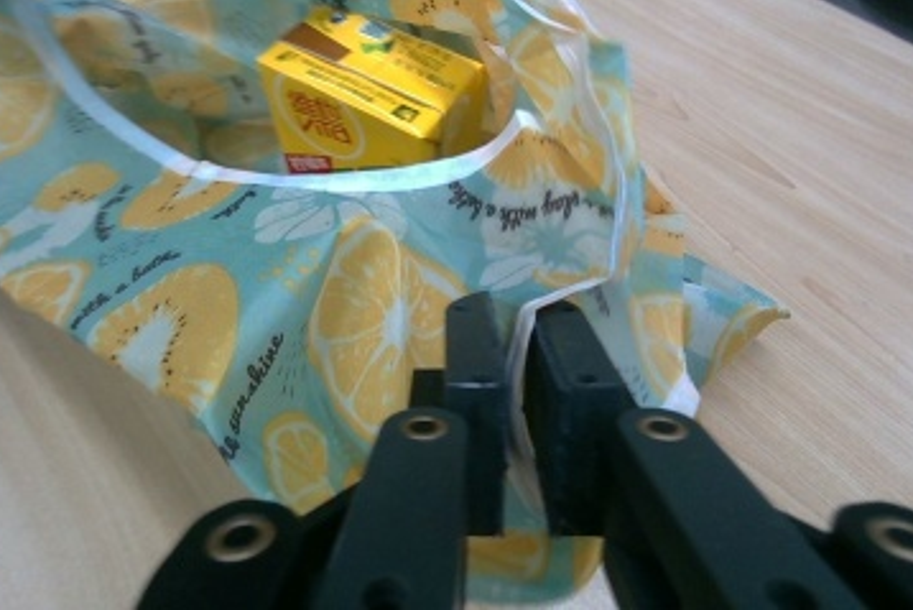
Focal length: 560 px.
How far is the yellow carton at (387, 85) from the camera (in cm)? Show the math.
Physical size ≈ 7.3 cm
Opposite edges: (265, 94), (489, 79)
Size in pixels = √((489 − 265)² + (94 − 79)²) = 225 px
Distance = focal length × physical size ÷ size in pixels = 560 × 7.3 ÷ 225 = 18.2 cm
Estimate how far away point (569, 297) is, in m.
0.104
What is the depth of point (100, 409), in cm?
22.1
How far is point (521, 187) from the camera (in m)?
0.120
